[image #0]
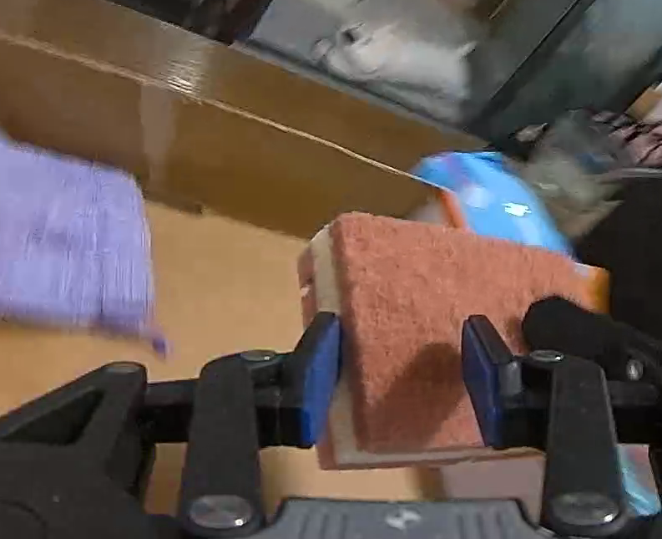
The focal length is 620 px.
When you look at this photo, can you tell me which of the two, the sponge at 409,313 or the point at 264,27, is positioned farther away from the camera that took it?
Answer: the point at 264,27
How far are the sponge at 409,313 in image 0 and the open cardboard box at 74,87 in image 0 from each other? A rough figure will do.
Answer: Approximately 21 centimeters.
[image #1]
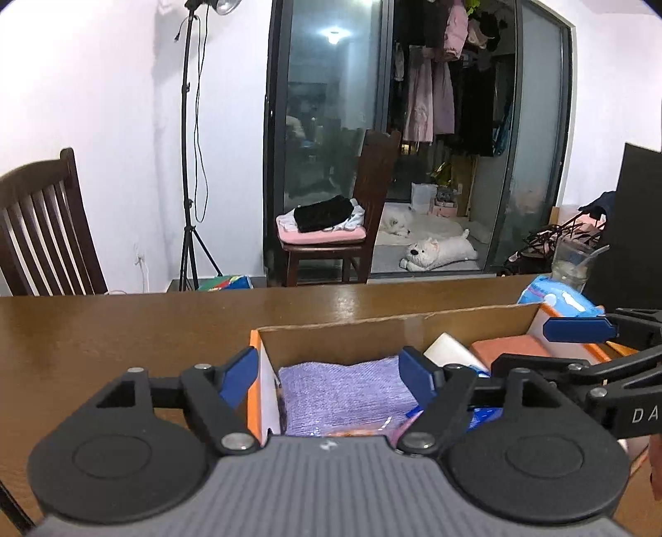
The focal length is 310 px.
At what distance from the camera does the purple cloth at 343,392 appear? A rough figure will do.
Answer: That's 22 centimeters.
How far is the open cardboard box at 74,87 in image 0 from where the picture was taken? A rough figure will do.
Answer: 27 centimeters, roughly.
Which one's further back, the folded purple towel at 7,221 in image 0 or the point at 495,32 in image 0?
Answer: Looks like the point at 495,32 in image 0.
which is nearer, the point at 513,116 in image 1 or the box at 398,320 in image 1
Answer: The box at 398,320 in image 1 is nearer.
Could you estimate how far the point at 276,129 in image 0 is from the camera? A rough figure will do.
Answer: The point at 276,129 in image 0 sits about 32 centimeters away.
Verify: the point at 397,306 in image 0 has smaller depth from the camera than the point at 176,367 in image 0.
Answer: yep
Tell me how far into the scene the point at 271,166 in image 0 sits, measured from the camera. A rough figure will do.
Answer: Close to 34 centimeters.
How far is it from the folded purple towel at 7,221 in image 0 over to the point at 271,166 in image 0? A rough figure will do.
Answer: Roughly 15 centimeters.
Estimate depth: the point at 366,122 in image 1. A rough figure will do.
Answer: I'd estimate 166 centimeters.
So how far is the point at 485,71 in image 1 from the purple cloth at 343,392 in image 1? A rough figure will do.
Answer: approx 349 centimeters
